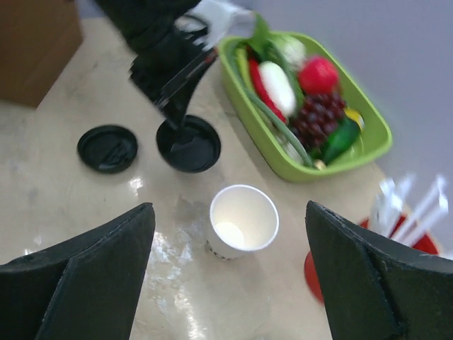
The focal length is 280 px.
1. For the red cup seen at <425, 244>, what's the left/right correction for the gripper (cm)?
24.9 to the right
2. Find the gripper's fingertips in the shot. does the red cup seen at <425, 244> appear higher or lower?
lower
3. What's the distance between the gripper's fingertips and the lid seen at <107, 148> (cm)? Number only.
36.9
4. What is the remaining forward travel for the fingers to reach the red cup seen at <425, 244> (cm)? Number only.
7.5
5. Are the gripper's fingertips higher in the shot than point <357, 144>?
no
